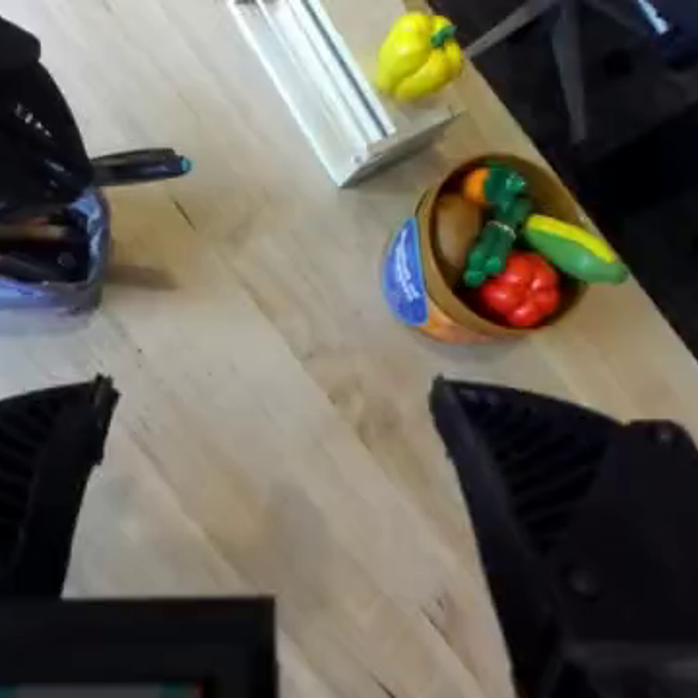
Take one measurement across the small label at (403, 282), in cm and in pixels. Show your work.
True span ~ 6.9 cm
Opposite edges: (397, 235), (408, 321)
Span in the image = sqrt((408 - 397)**2 + (321 - 235)**2) = 87 px
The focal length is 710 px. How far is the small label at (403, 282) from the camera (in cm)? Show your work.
Distance from the camera = focal length * true span / span in the image = 710 * 6.9 / 87 = 56.3 cm
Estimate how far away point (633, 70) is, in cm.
179.5
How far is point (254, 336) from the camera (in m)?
0.547
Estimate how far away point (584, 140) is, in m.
1.697
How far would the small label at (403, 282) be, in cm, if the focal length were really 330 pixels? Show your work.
Distance from the camera = focal length * true span / span in the image = 330 * 6.9 / 87 = 26.2 cm
